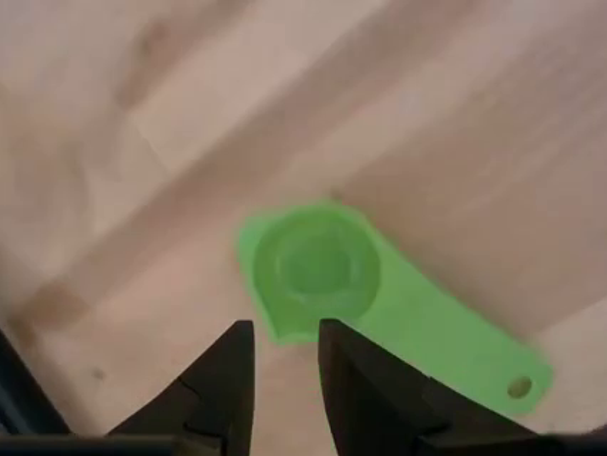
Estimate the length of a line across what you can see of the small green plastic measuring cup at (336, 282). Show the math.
Physical span: about 12.1 cm
Opposite edges: (238, 251), (512, 338)
Span in pixels = sqrt((512 - 238)^2 + (338 - 251)^2) = 287 px
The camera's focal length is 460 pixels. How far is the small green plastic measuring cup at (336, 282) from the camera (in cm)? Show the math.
Depth = focal length * physical span / span in pixels = 460 * 12.1 / 287 = 19.4 cm
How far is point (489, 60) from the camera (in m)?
0.175
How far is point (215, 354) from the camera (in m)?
0.083
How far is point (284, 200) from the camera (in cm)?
20.2
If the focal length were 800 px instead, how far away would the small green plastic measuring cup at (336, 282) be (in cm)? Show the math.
Depth = focal length * physical span / span in pixels = 800 * 12.1 / 287 = 33.7 cm
